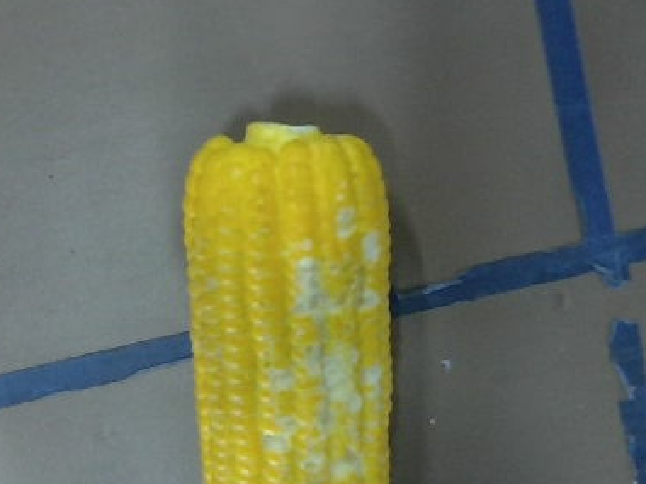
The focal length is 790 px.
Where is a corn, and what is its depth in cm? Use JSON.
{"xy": [286, 230], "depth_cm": 19.1}
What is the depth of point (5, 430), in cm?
23.8
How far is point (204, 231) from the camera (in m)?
0.195
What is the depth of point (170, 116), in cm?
22.0
